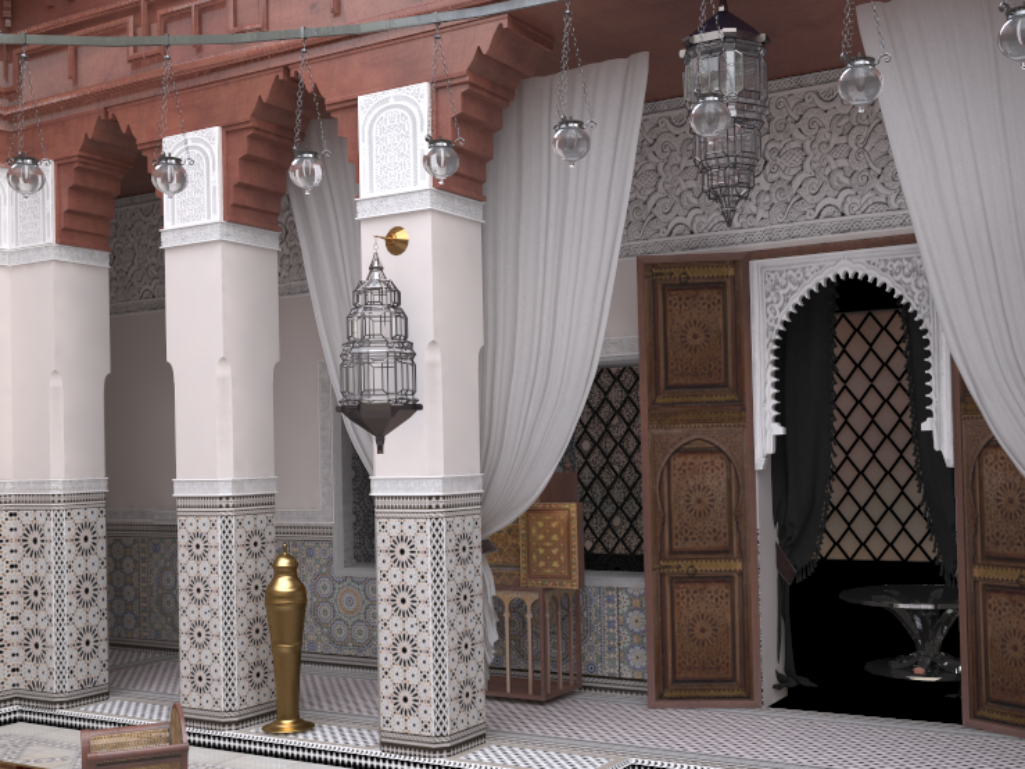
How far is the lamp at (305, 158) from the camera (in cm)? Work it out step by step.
Endpoints: (303, 28), (290, 180)
Actual span ≈ 34.0 cm
Span in the image = √((303 - 290)² + (180 - 28)²) = 153 px
Focal length ≈ 1230 px
Depth = focal length · actual span / span in the image = 1230 · 34.0 / 153 = 273.3 cm
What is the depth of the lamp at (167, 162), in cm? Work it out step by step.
Endpoints: (169, 46), (154, 186)
Actual span ≈ 31.5 cm
Span in the image = √((169 - 154)² + (186 - 46)²) = 141 px
Depth = focal length · actual span / span in the image = 1230 · 31.5 / 141 = 274.8 cm
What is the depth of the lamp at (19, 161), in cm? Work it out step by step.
Endpoints: (25, 44), (19, 194)
Actual span ≈ 33.4 cm
Span in the image = √((25 - 19)² + (194 - 44)²) = 150 px
Depth = focal length · actual span / span in the image = 1230 · 33.4 / 150 = 273.9 cm
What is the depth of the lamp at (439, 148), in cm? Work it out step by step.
Endpoints: (439, 24), (427, 173)
Actual span ≈ 32.5 cm
Span in the image = √((439 - 427)² + (173 - 24)²) = 149 px
Depth = focal length · actual span / span in the image = 1230 · 32.5 / 149 = 268.3 cm
